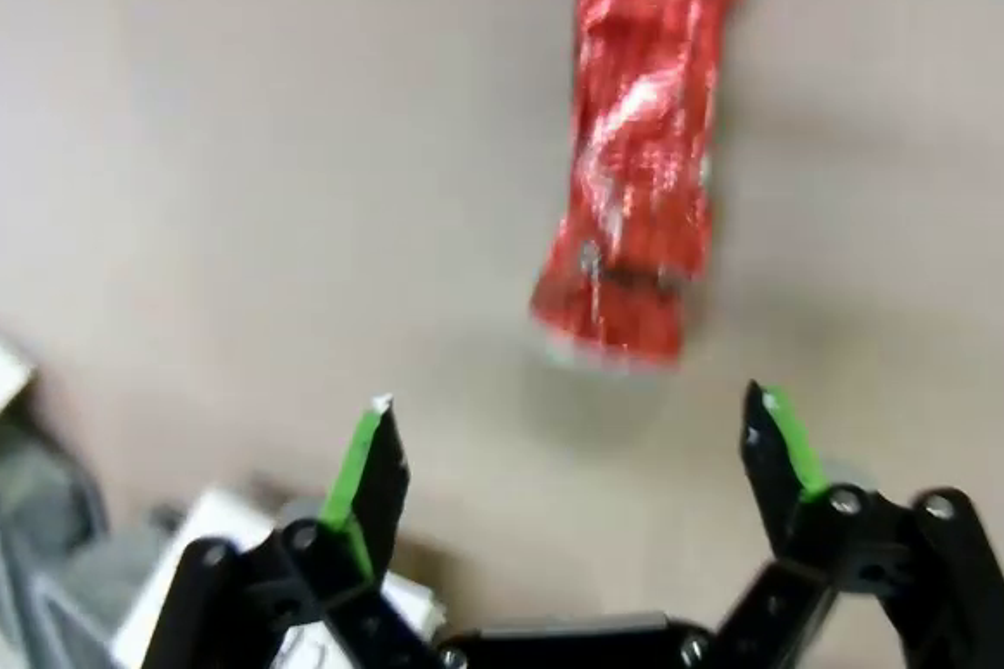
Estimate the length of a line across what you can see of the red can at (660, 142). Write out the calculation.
Physical span ≈ 3.8 cm
Edge pixels: (574, 130), (707, 150)
Apparent span = √((707 - 574)² + (150 - 130)²) = 134 px
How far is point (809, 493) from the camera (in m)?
0.101
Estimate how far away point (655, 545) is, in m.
0.218
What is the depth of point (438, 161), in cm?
23.4
